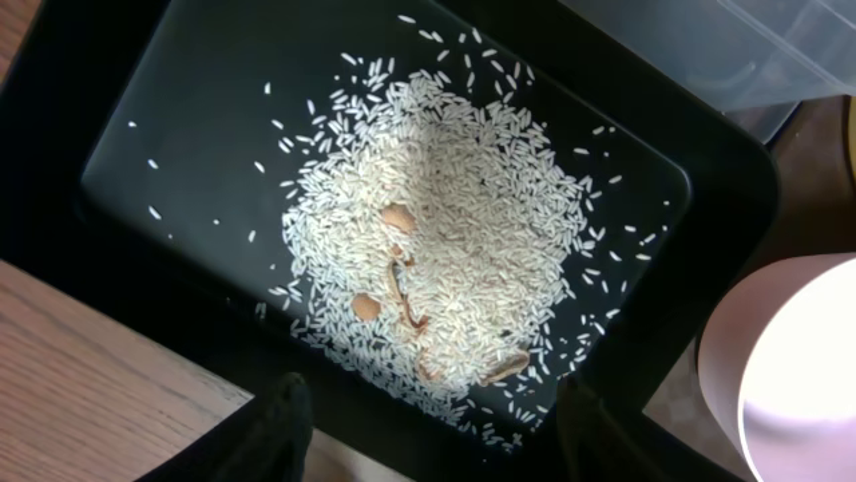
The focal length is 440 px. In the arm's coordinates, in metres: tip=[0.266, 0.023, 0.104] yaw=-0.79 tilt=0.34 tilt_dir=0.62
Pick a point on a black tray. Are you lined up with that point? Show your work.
Black tray: at (70, 74)
Where the gripper would land: (416, 286)
Offset right in the image ≈ -0.135 m
Offset up in the image ≈ 0.088 m
Image right, in the arm's axes = (cos(yaw), sin(yaw)) = (cos(-0.79), sin(-0.79)) = (0.704, -0.710)
Image up, in the arm's axes = (-sin(yaw), cos(yaw)) = (0.710, 0.704)
Move = offset right × image right + offset up × image up = -0.135 × (0.704, -0.710) + 0.088 × (0.710, 0.704) = (-0.033, 0.158) m
Target = tip + move = (0.266, 0.023) + (-0.033, 0.158) = (0.233, 0.181) m
Length of the move = √((-0.033)² + 0.158²) = 0.161 m
Lined up (within 0.02 m)? 0.161 ≥ 0.02, so no
